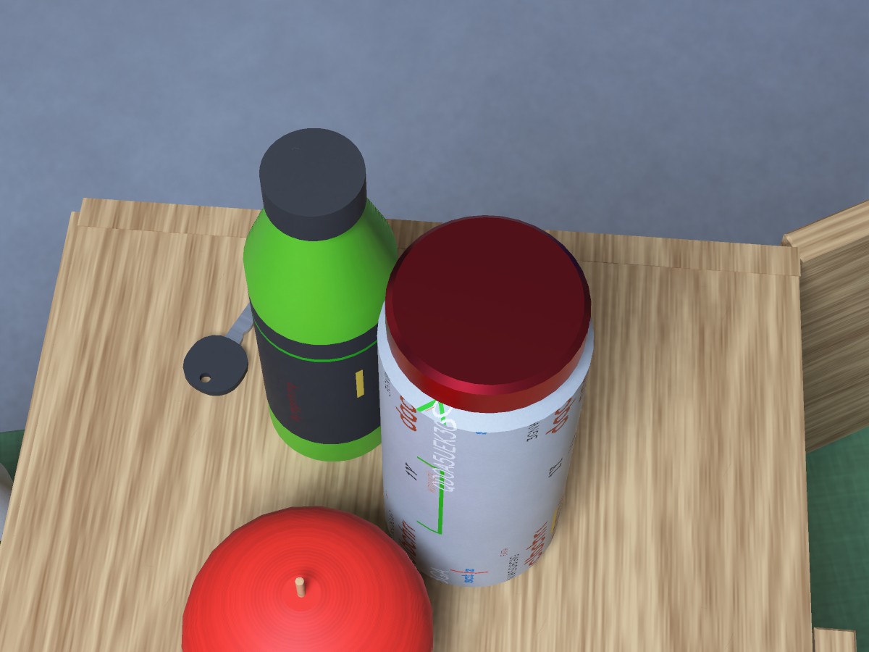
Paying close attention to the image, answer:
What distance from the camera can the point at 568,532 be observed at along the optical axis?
0.572 meters

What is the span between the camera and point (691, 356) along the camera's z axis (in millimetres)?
606

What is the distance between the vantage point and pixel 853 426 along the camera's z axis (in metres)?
0.836

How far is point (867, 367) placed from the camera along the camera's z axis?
0.767 metres

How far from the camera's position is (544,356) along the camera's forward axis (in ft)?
1.432

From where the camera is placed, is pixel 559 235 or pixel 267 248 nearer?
pixel 267 248

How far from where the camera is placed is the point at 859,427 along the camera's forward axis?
842mm

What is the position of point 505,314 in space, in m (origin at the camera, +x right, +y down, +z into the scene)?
(0.019, -0.003, 0.442)

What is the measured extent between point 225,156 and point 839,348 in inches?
46.29

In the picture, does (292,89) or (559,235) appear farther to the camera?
(292,89)

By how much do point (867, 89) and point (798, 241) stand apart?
130.7 centimetres

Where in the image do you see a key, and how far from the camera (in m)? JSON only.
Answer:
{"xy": [219, 358], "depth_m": 0.599}

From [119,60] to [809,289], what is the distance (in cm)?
135.3

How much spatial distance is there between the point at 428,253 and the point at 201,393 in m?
0.172

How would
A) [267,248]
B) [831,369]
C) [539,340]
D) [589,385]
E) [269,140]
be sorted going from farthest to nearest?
1. [269,140]
2. [831,369]
3. [589,385]
4. [267,248]
5. [539,340]

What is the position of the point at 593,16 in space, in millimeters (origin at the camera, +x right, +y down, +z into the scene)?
(184, -358, 1912)

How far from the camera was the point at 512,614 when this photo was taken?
0.558 meters

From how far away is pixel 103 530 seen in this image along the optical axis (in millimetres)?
570
